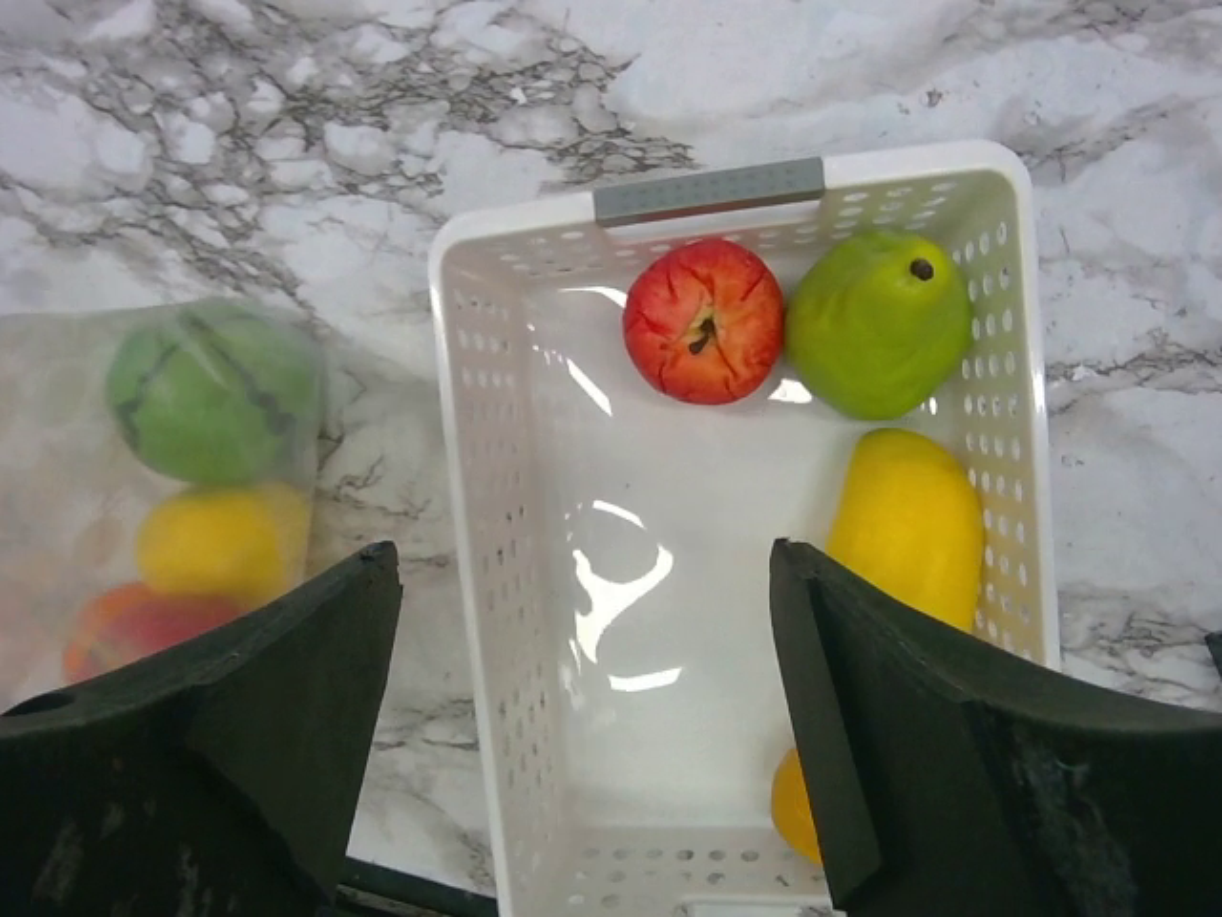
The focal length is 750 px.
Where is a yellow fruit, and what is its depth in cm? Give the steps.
Pixel: (905, 530)
Edges: (841, 502), (982, 544)
Apparent span = sqrt((982 - 841)^2 + (544 - 502)^2) = 147 px
Physical span: about 5.5 cm
Depth = focal length * physical span / apparent span = 750 * 5.5 / 147 = 28.1 cm
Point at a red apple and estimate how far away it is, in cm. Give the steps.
Pixel: (701, 314)
Edges: (702, 241), (702, 404)
Apparent span = 404 - 241 = 163 px
Physical span: about 6.1 cm
Depth = focal length * physical span / apparent span = 750 * 6.1 / 163 = 28.1 cm
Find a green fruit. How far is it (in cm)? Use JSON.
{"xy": [881, 314], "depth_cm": 25.1}
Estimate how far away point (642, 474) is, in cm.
35.2
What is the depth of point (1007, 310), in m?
0.256
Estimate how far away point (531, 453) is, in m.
0.358
